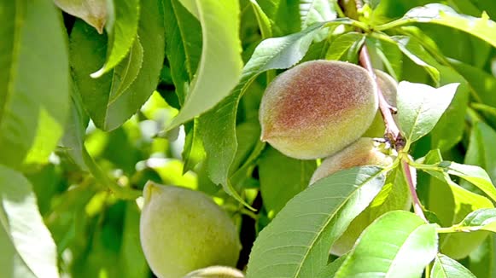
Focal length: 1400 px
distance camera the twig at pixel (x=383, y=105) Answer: about 0.506 m
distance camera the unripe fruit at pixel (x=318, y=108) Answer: about 0.490 m
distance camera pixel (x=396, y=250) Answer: about 0.419 m
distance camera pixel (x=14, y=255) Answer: about 0.387 m
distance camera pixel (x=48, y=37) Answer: about 0.403 m
